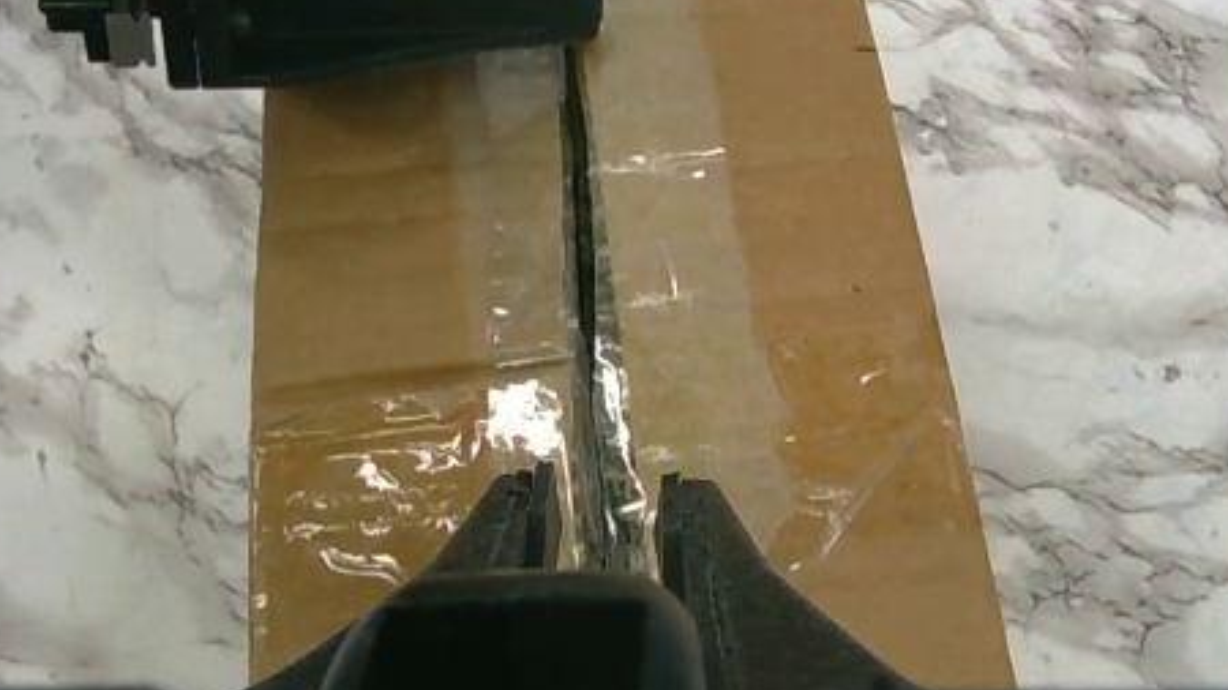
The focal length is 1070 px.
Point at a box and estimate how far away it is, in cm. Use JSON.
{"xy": [705, 304], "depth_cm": 21.8}
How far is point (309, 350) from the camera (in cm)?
22.0
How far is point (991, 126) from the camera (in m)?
0.456
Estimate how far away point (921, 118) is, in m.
0.459
